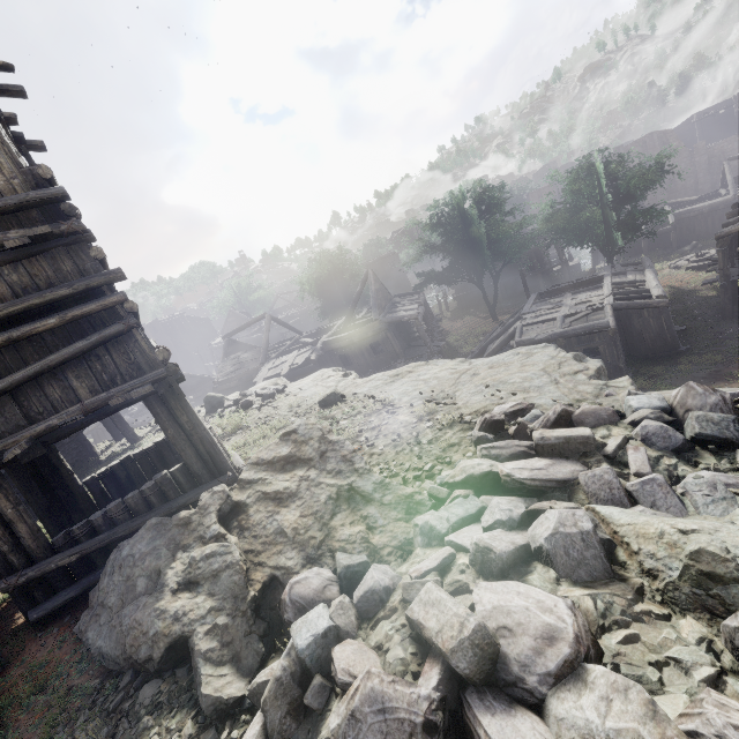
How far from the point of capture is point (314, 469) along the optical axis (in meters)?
5.28

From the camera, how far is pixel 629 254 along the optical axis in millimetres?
40312

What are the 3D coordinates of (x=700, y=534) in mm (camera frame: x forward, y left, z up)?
(2797, -2504, -1245)

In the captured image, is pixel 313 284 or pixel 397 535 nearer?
pixel 397 535

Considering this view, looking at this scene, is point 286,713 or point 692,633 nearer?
point 692,633

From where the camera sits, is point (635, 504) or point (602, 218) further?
point (602, 218)

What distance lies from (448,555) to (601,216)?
33534 mm

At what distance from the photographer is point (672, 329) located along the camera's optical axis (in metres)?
18.5

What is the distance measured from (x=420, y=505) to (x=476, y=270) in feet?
110

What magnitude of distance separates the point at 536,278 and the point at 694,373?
2720cm

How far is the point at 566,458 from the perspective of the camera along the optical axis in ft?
14.4

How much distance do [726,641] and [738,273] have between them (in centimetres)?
2572

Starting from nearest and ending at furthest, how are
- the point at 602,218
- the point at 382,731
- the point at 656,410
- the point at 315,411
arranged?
the point at 382,731 → the point at 656,410 → the point at 315,411 → the point at 602,218

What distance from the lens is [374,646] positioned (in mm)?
3082

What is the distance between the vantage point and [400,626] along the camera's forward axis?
10.2 ft

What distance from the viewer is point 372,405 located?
30.5 ft

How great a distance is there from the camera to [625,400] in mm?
5113

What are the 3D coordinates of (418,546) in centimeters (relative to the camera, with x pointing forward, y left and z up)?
(408, -54, -196)

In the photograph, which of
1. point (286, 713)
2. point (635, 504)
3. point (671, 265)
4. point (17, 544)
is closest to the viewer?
point (286, 713)

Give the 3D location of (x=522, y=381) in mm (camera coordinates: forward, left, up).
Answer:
(7328, -3034, -240)

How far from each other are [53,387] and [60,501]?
14.5 feet

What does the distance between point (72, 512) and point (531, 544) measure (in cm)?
1052

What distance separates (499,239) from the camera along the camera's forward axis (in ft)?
112
